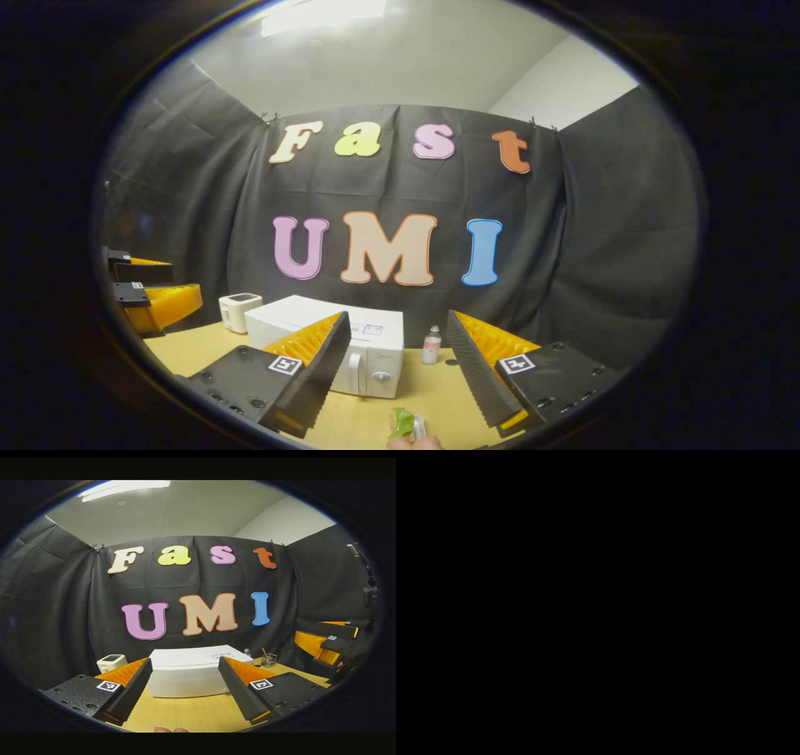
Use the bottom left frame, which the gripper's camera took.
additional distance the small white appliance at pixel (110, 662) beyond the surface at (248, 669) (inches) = 17.4
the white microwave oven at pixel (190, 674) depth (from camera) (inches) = 16.0
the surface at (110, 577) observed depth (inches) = 28.8
